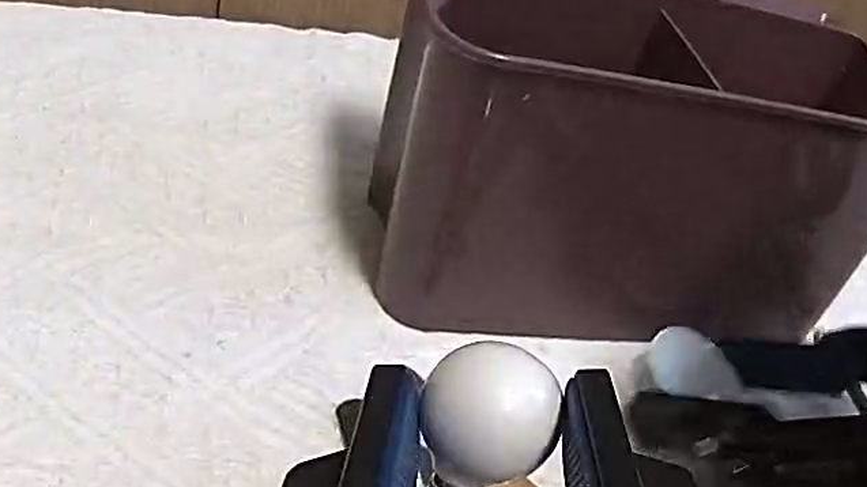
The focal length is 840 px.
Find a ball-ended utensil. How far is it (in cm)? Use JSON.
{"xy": [490, 399], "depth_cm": 10.8}
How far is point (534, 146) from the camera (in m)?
0.228
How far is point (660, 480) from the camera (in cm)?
9.1
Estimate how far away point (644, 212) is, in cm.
25.1
